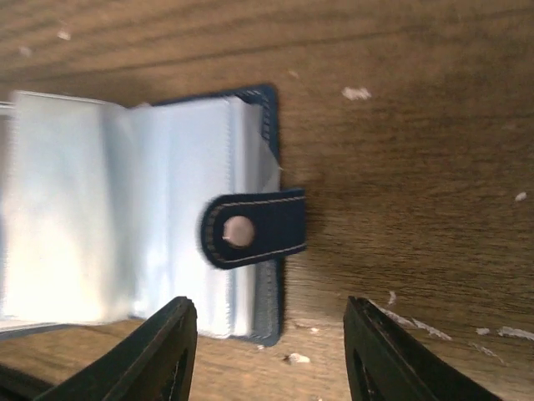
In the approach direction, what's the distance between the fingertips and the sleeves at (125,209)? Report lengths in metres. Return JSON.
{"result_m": 0.051}
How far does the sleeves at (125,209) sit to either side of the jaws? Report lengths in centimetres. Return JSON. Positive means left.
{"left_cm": 6.2}
